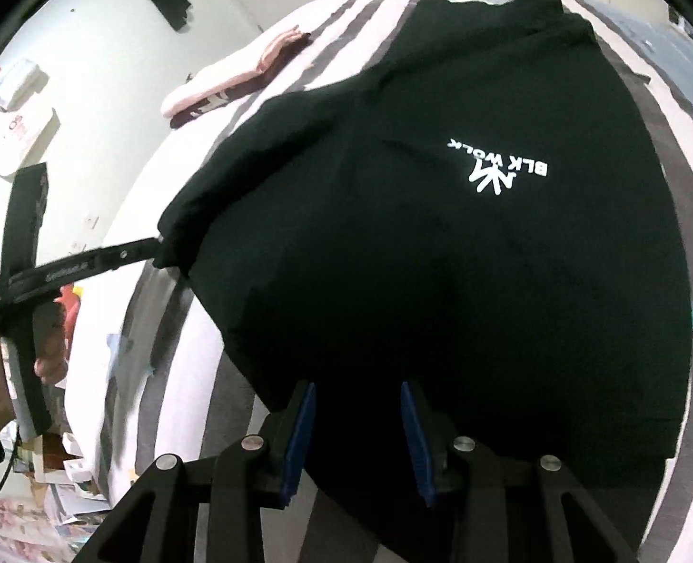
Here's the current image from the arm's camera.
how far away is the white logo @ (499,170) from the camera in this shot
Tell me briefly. From where the picture was taken, the white logo @ (499,170) is about 14.8 cm away.
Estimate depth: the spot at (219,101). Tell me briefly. The spot at (219,101) sits 41.7 cm from the camera.
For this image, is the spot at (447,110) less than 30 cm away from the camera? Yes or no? Yes
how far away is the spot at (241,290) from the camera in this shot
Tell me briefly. The camera sees the spot at (241,290) at a depth of 19.2 cm.
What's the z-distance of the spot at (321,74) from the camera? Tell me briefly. The camera sees the spot at (321,74) at a depth of 31.8 cm.
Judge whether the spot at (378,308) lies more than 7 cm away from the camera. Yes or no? Yes
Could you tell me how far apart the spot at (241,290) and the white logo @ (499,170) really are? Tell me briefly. Going straight from the spot at (241,290) to the white logo @ (499,170) covers 18.4 cm.
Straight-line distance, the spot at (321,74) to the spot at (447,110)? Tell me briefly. The real-world distance between the spot at (321,74) and the spot at (447,110) is approximately 22.9 cm.
